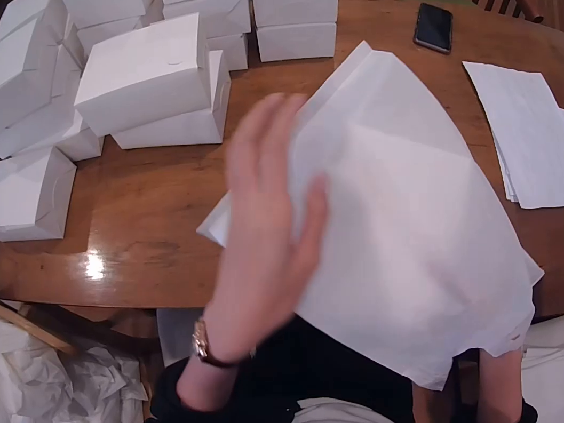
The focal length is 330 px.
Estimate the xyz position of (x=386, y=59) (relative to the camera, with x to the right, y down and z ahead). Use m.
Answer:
(0.097, -0.143, 0.274)

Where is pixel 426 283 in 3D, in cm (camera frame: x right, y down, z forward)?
(12.5, 6.2, 26.0)

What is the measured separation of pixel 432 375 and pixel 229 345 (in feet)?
0.746

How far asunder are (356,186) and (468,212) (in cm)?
10.5

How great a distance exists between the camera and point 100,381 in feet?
1.503

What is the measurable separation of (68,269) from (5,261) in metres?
0.167

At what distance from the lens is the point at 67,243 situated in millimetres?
412

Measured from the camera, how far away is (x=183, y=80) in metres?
0.338

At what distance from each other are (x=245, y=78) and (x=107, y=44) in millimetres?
234

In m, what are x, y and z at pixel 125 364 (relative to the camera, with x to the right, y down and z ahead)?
(-0.342, 0.332, 0.600)

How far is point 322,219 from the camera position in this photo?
0.215 metres

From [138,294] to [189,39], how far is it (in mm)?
322

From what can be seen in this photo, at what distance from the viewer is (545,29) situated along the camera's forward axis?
0.621m

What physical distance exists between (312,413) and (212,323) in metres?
0.231

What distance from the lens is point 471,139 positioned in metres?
0.444

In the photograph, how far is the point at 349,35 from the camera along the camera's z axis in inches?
21.36

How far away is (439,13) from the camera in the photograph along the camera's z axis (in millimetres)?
557

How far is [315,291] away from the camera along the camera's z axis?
0.259 metres
